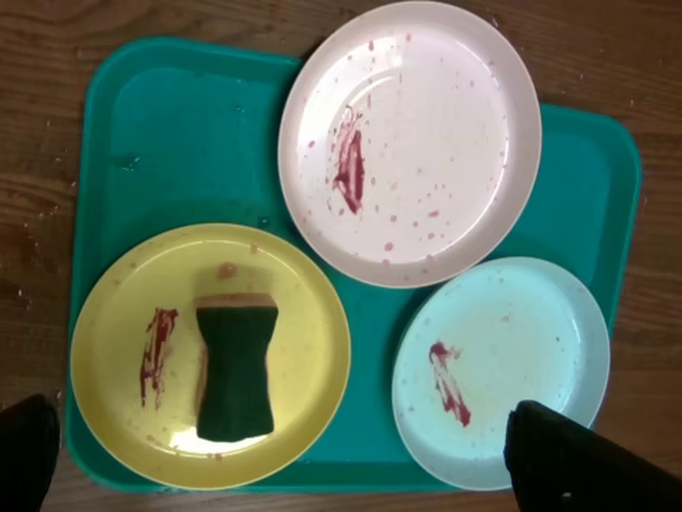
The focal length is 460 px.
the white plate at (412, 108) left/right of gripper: Right
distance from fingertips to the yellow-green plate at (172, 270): 23 centimetres
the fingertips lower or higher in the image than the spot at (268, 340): Lower
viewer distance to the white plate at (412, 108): 32 centimetres
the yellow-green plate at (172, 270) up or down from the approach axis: Down
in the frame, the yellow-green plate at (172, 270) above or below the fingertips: Above
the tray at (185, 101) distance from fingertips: 26 centimetres
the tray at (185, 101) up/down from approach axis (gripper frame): Up by 3 centimetres
